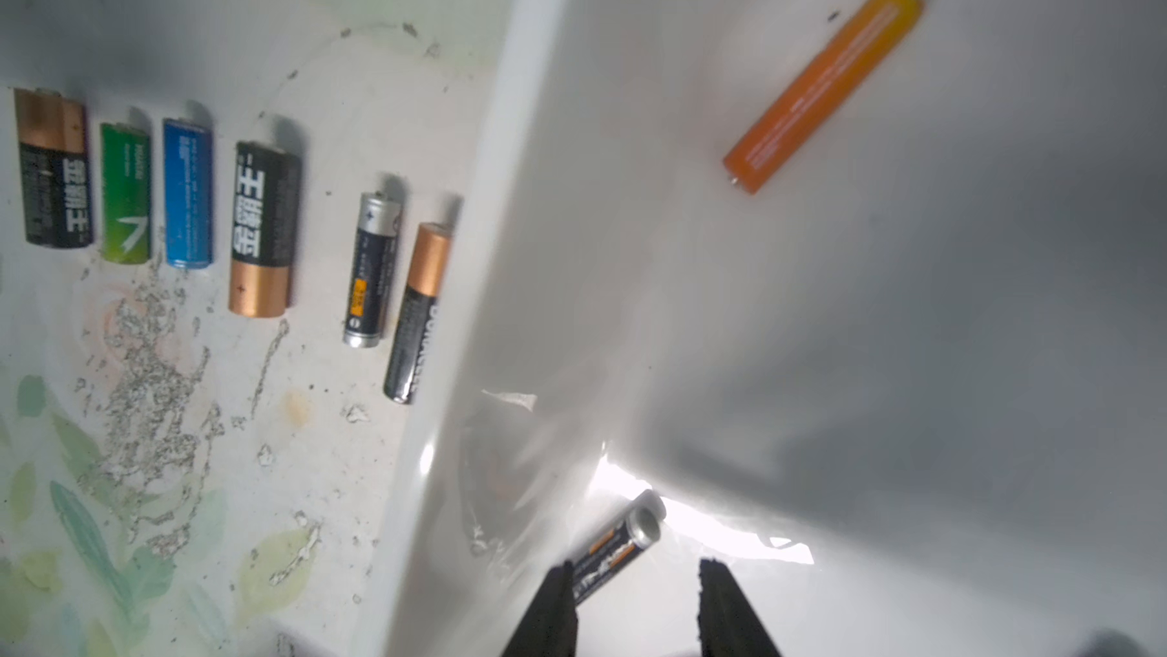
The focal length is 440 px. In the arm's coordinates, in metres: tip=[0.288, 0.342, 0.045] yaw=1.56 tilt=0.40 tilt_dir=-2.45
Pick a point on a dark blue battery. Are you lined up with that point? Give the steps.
Dark blue battery: at (187, 140)
Spot straight below the gripper: (652, 510)
Gap right in the image ~ -0.153 m
Gap up in the image ~ 0.099 m
Image right, in the arm's axes = (cos(yaw), sin(yaw)) = (cos(1.56), sin(1.56)) = (0.011, 1.000)
Image up, in the arm's axes = (-sin(yaw), cos(yaw)) = (-1.000, 0.011)
Move = gap right * image right + gap up * image up = -0.153 * (0.011, 1.000) + 0.099 * (-1.000, 0.011) = (-0.101, -0.152) m
Goal = tip + move = (0.288, 0.342) + (-0.101, -0.152) = (0.187, 0.190) m
Distance to move = sqrt((-0.101)**2 + (-0.152)**2) = 0.182 m
Lined up (within 0.02 m)? 0.182 >= 0.02, so no
